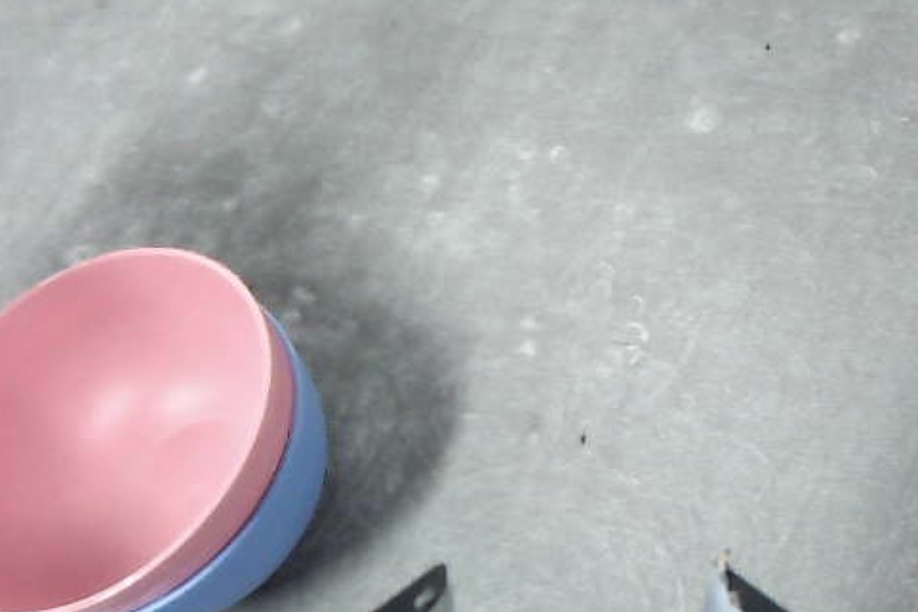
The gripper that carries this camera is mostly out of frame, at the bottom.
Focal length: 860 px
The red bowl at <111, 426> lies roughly 32.4 centimetres from the fingertips.
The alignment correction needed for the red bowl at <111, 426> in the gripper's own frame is 20.7 centimetres to the left and 6.8 centimetres down.
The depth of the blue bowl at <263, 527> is 29.6 centimetres.
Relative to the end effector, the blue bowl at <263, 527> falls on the left.
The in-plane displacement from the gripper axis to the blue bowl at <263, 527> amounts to 10.8 centimetres to the left and 6.9 centimetres down.
